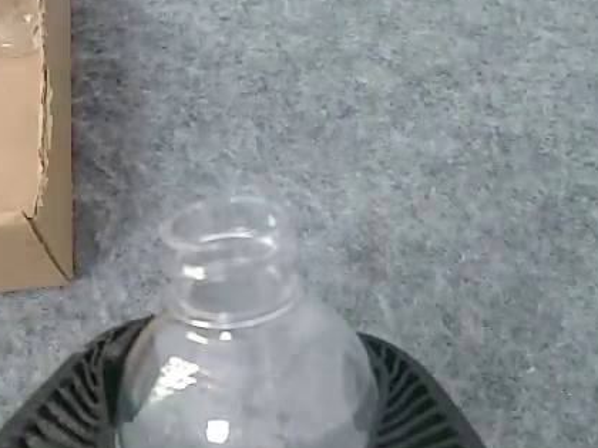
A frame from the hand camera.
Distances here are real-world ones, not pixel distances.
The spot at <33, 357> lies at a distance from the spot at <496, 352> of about 15.7 cm.
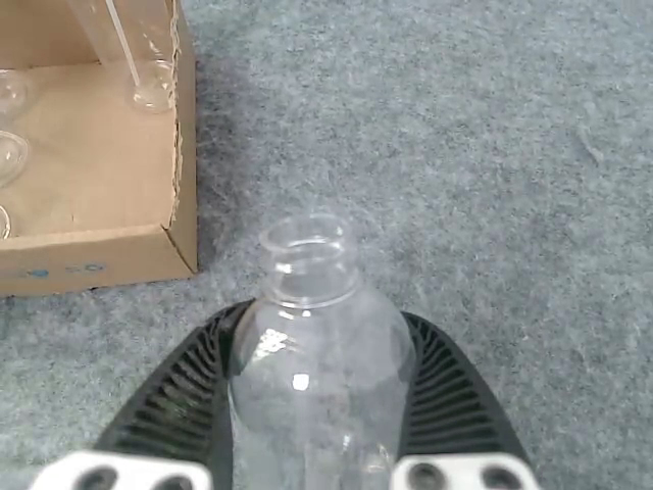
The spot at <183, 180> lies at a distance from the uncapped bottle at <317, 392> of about 13.4 cm.
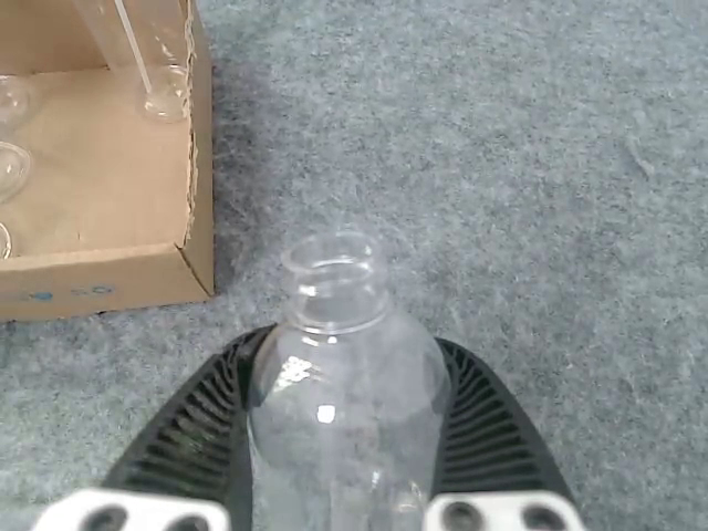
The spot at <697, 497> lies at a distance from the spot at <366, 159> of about 20.4 cm.
